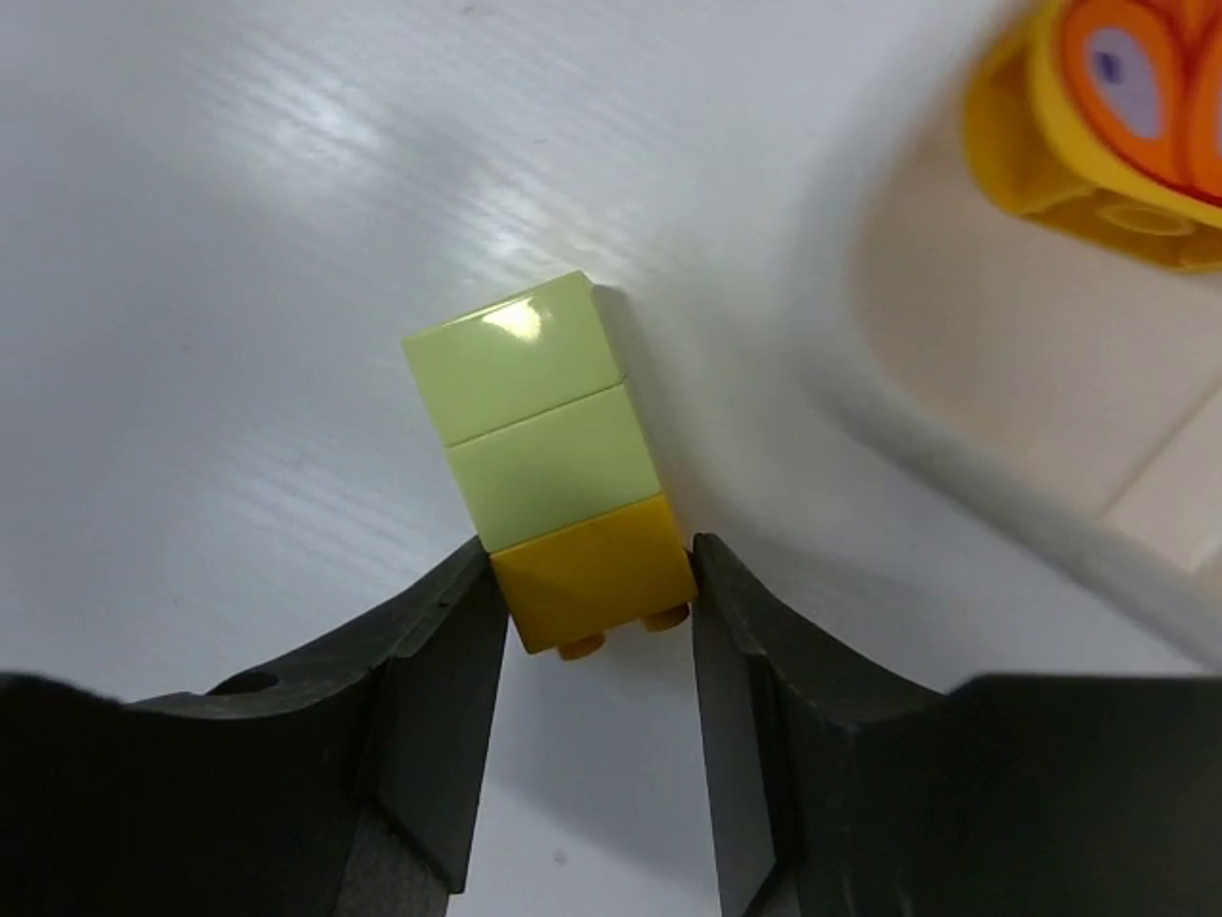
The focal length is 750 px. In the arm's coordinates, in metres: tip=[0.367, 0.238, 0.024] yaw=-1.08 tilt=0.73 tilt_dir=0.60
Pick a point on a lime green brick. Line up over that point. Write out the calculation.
Lime green brick: at (575, 463)
Spot straight below the gripper: (598, 549)
Offset right in the image ≈ -0.001 m
Offset up in the image ≈ 0.021 m
Image right, in the arm's axes = (cos(yaw), sin(yaw)) = (cos(-1.08), sin(-1.08)) = (0.471, -0.882)
Image up, in the arm's axes = (-sin(yaw), cos(yaw)) = (0.882, 0.471)
Move = offset right · image right + offset up · image up = -0.001 · (0.471, -0.882) + 0.021 · (0.882, 0.471) = (0.018, 0.011) m
New position = tip + move = (0.367, 0.238) + (0.018, 0.011) = (0.385, 0.249) m
Distance to move = √(0.018² + 0.011²) = 0.021 m
Lined up before the move (within 0.02 m)? 0.021 ≥ 0.02, so no
